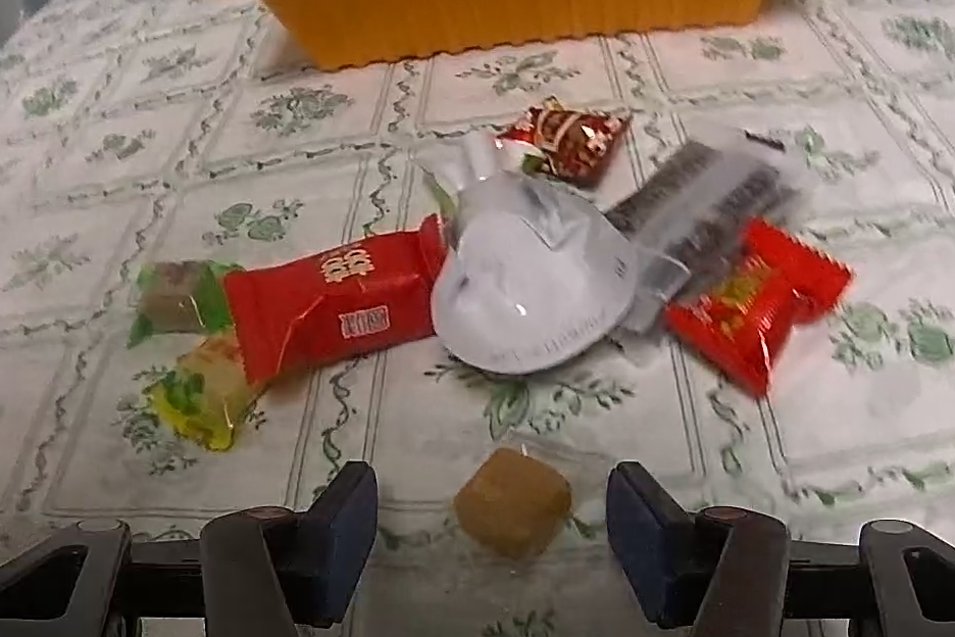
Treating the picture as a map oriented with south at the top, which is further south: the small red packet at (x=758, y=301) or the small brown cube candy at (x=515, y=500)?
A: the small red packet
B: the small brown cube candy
A: the small red packet

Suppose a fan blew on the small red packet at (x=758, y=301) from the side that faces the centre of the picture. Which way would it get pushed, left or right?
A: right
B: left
A: right

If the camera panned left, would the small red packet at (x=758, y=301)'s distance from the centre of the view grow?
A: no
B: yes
B: yes

